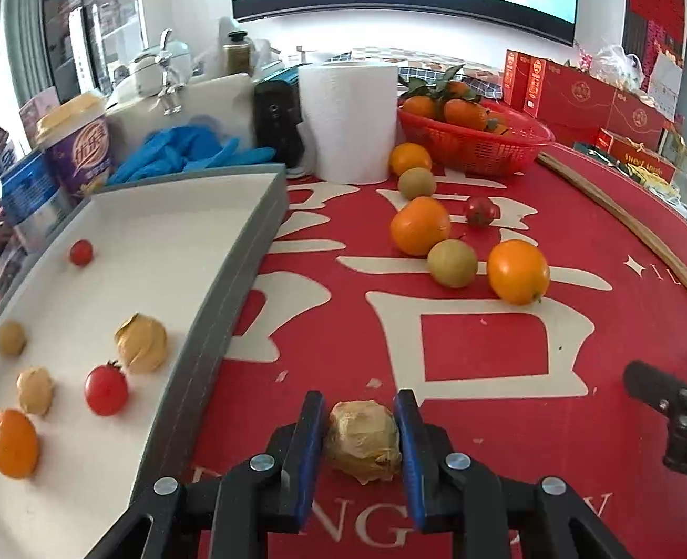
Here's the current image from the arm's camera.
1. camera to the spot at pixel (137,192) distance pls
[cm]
About 23.0 centimeters from the camera.
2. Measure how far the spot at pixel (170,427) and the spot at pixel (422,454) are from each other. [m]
0.084 meters or so.
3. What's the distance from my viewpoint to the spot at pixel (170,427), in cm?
It's 9.2 centimeters away.
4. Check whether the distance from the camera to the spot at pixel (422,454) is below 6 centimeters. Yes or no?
no
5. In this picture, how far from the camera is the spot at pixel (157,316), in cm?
Depth: 16.3 centimeters.
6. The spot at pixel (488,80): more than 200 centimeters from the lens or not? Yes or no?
no
